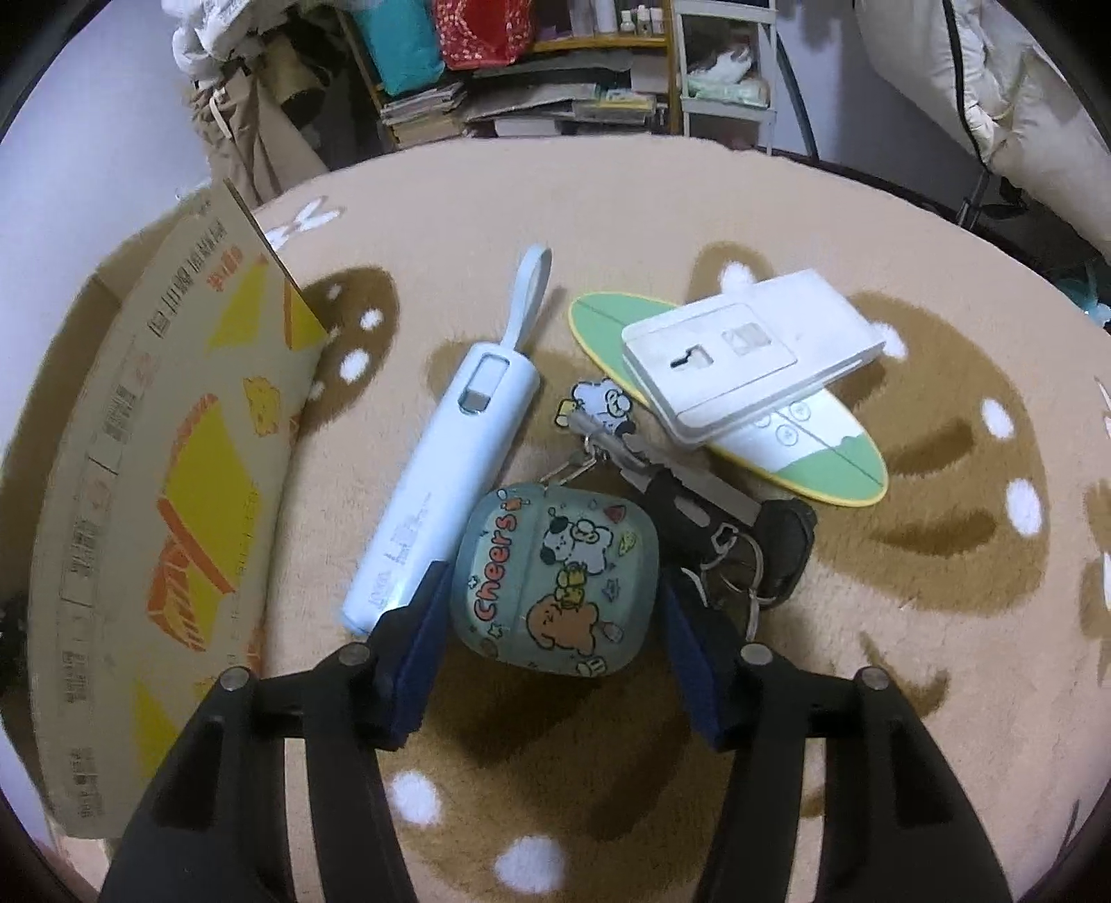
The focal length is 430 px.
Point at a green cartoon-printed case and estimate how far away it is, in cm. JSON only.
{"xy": [557, 577], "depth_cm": 10.7}
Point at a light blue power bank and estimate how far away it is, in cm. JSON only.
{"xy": [452, 472], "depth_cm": 13.1}
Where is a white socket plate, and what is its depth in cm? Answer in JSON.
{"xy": [750, 355], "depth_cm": 13.3}
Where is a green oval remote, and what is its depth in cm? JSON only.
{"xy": [818, 453], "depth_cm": 12.9}
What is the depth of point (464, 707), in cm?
12.0
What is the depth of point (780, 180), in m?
0.213
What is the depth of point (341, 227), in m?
0.250
